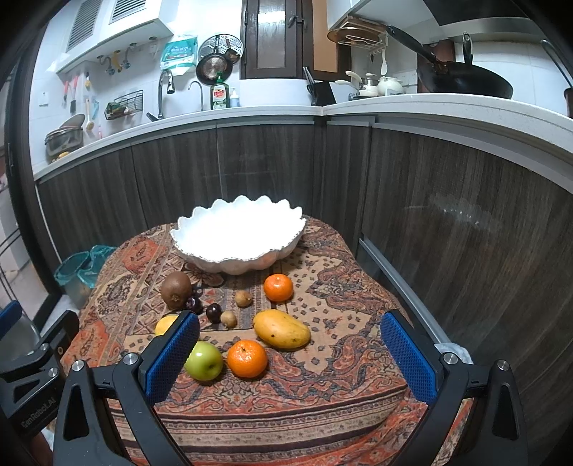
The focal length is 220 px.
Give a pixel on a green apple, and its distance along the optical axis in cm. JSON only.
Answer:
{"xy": [203, 360], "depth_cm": 20.8}

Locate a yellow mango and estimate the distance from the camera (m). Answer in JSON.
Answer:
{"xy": [282, 330], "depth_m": 0.258}

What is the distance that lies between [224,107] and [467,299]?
4.506ft

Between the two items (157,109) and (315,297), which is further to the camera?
(157,109)

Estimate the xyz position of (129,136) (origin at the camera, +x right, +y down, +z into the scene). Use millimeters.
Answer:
(-672, -461, 658)

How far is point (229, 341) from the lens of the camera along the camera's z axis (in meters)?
0.27

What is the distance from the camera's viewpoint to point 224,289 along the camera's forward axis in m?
0.37

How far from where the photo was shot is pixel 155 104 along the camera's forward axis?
1.02 meters

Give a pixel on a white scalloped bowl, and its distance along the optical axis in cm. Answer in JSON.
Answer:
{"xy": [238, 232], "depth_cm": 52.8}

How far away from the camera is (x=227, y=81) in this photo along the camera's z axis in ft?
3.45

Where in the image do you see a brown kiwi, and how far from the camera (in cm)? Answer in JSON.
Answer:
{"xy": [176, 290], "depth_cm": 30.6}

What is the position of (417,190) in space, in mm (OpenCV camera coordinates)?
(248, -108, 368)

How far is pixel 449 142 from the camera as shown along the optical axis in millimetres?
259

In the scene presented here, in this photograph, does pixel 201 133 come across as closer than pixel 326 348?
No

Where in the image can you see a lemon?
(165, 324)

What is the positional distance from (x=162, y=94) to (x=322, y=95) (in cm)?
100.4

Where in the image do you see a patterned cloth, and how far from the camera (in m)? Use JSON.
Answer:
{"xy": [340, 305], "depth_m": 0.331}

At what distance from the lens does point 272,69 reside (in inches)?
42.98

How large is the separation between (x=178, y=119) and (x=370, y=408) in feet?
3.25

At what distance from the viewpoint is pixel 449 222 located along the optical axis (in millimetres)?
296

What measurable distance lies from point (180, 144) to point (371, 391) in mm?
967

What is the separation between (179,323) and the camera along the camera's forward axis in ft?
0.29

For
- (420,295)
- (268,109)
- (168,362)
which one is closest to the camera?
(168,362)
